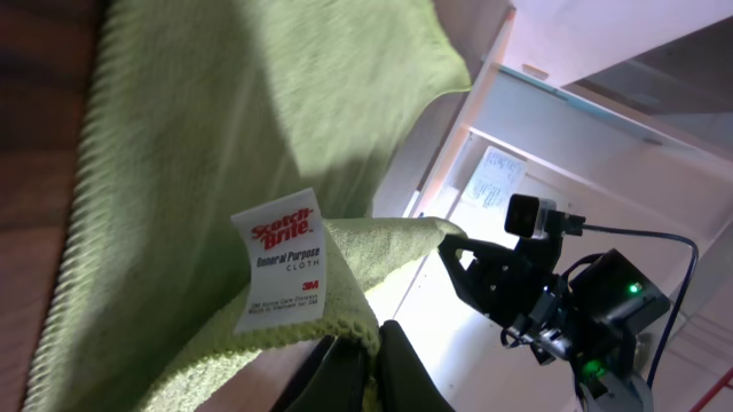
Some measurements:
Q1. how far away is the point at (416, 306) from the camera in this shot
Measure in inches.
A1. about 130.3in

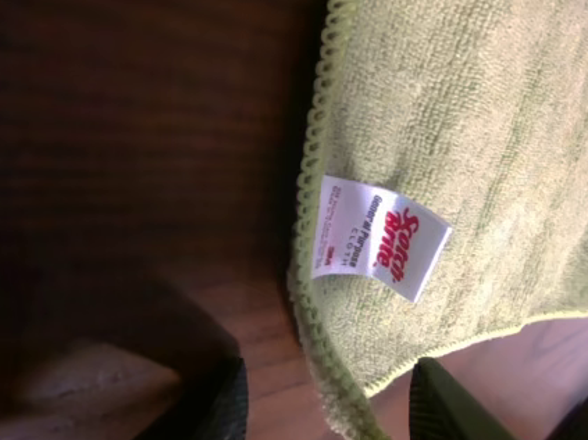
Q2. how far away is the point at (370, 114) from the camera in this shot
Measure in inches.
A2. about 3.7in

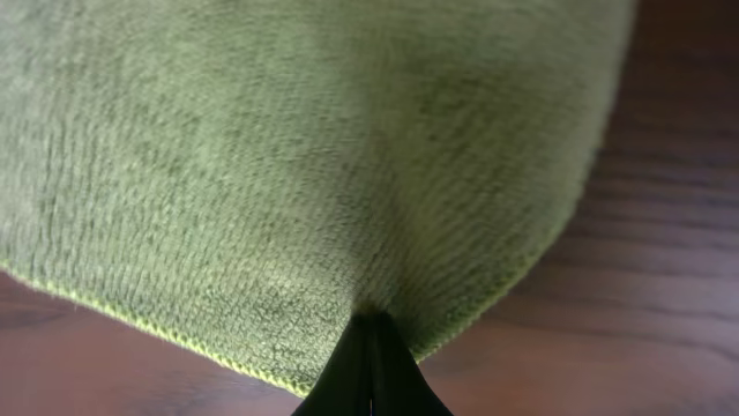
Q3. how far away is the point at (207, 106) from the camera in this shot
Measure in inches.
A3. about 2.9in

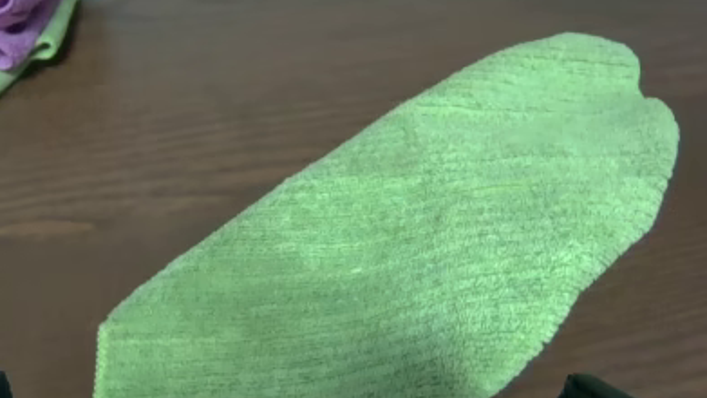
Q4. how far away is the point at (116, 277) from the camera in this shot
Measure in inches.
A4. about 11.0in

